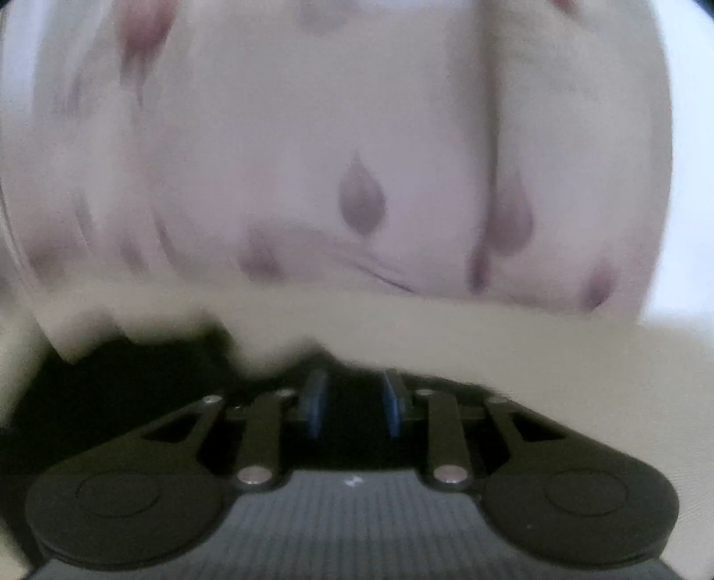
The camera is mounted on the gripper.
> What's the spatial distance between the point at (243, 193) and the point at (483, 68), in cm?
30.8
> How much farther from the camera is the point at (131, 100) than the point at (388, 354), in cm?
5.9
> Please estimate how far the point at (450, 103) lies from the point at (388, 354). In cm, please.
25.4
> Are the camera and the point at (370, 247) separated by more than 20 cm? Answer yes or no.
Yes
